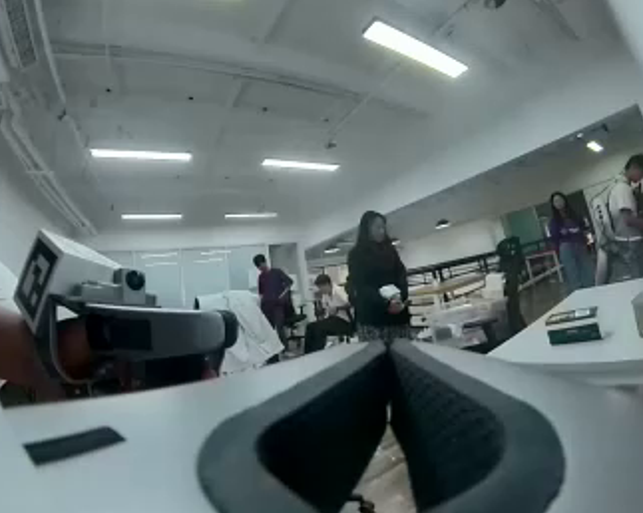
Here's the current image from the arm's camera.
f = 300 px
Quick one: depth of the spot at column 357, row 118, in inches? 175.4 inches, roughly.
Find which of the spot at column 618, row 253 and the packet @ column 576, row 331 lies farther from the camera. I think the spot at column 618, row 253.
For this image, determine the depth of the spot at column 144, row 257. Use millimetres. The depth is 6539 millimetres.
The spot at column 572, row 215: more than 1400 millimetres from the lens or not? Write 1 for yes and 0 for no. 1
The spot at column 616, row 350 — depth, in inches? About 22.3 inches.
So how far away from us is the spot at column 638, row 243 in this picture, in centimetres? 165.6 centimetres or so.
